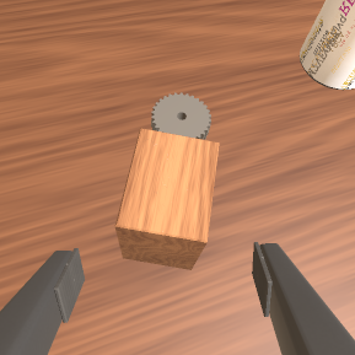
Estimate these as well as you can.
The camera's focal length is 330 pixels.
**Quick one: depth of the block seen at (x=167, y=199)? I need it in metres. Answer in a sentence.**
The distance between the lens and the block seen at (x=167, y=199) is 0.16 m.

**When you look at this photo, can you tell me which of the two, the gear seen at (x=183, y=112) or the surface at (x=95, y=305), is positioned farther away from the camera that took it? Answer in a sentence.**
Depth comparison of the gear seen at (x=183, y=112) and the surface at (x=95, y=305): the farther is the gear seen at (x=183, y=112).

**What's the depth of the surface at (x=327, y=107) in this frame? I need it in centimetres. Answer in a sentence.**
The range from the camera to the surface at (x=327, y=107) is 29 cm.

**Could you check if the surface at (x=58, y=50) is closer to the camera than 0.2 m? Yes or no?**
no

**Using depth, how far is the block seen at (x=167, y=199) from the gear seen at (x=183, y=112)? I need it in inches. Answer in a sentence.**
The distance from the block seen at (x=167, y=199) to the gear seen at (x=183, y=112) is 4 in.

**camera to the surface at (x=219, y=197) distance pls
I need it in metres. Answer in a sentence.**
The surface at (x=219, y=197) lies at roughly 0.24 m from the camera.

